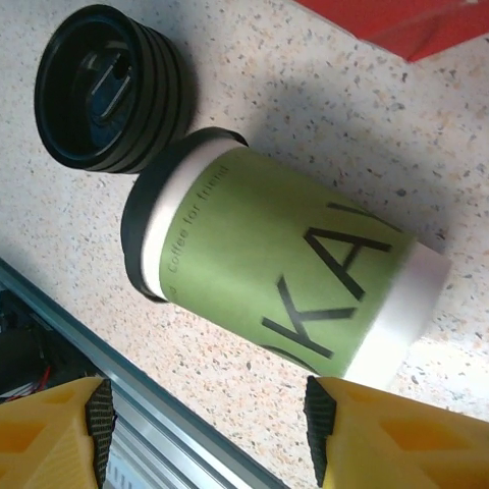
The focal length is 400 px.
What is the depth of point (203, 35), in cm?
23.4
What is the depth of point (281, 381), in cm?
23.6
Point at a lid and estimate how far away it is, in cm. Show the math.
Location: (115, 89)
Edges: (72, 167), (148, 29)
Size in pixels = sqrt((148 - 72)^2 + (167 - 29)^2) = 158 px
Physical size ≈ 8.7 cm
Depth = focal length * physical size / size in pixels = 400 * 8.7 / 158 = 22.0 cm
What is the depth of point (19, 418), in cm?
7.1
